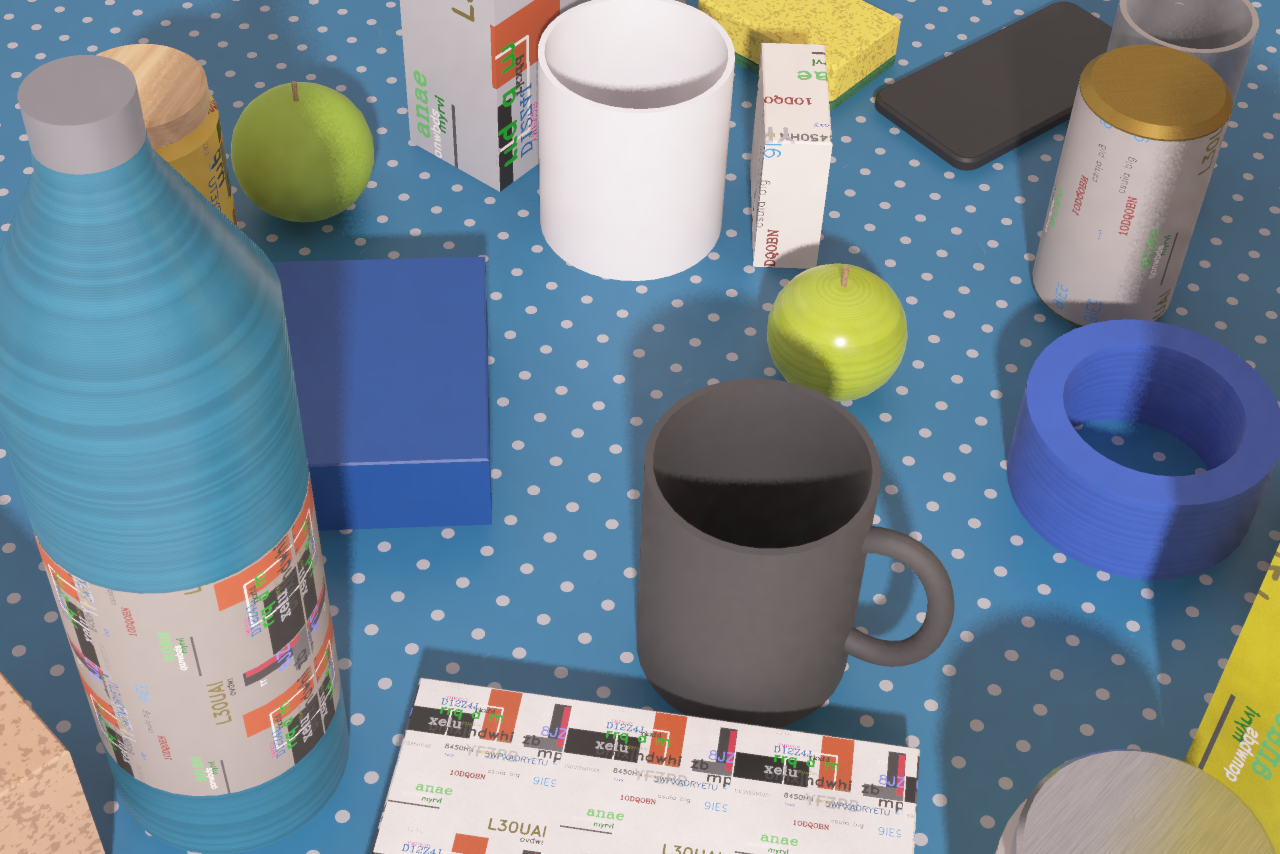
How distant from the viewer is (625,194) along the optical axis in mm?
862

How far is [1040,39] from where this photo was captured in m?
1.03

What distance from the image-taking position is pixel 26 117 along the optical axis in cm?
48.2

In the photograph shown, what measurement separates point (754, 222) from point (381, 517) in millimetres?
247

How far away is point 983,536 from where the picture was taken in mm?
799

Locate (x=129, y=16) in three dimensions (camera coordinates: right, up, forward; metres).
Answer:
(-0.280, 0.225, 1.034)

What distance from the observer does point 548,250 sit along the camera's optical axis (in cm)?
91.4

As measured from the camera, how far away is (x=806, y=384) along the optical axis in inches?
32.51

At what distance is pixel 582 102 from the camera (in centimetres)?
83.2

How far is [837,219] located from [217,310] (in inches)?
18.56

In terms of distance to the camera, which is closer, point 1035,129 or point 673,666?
point 673,666

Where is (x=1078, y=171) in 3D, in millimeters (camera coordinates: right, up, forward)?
(194, 113, 833)

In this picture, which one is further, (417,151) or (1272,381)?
(417,151)

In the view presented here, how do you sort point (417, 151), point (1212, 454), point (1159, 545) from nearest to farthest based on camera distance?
point (1159, 545) → point (1212, 454) → point (417, 151)

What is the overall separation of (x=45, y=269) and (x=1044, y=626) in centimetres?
43.6

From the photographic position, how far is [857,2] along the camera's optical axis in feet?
3.32

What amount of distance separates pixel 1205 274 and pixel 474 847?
473mm
